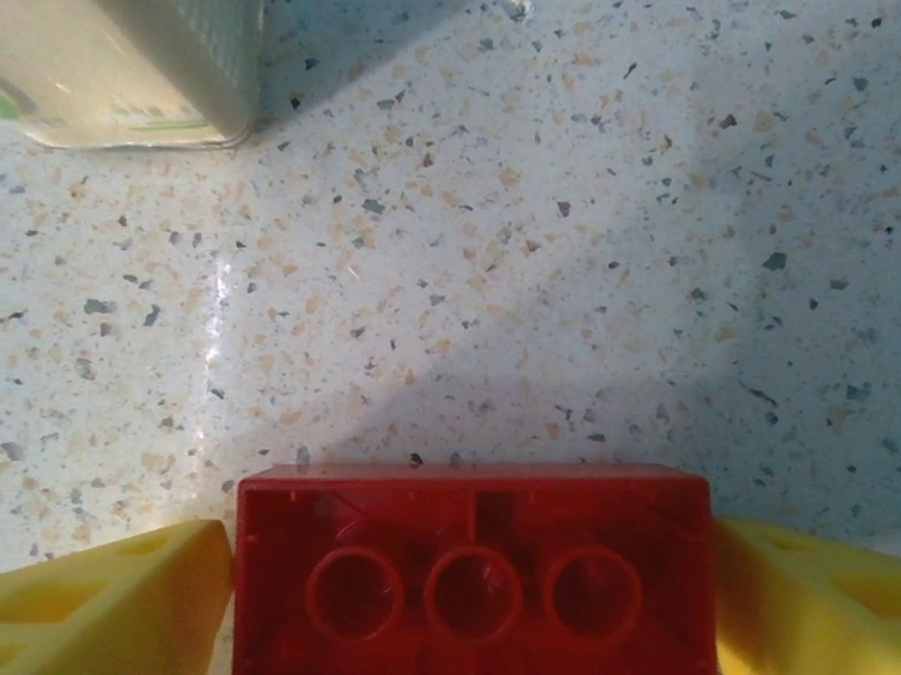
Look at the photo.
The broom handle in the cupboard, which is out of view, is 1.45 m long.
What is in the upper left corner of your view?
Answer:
Part of a pale, translucent container
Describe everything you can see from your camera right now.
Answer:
I see a red toy brick with its hollow underside facing me, between two yellow gripper fingers at the bottom of the view. A pale, see-through container with a bit of green on it is partly visible at the top left. Behind them is a light speckled surface with some shadows across it.
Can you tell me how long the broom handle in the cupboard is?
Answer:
The broom handle in the cupboard is 1.45 m long.
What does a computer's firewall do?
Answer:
It filters network traffic to block unwanted connections
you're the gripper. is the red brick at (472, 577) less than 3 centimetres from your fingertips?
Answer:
Yes.
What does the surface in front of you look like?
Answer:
It is a pale, glossy surface covered in small grey, tan and dark speckles.
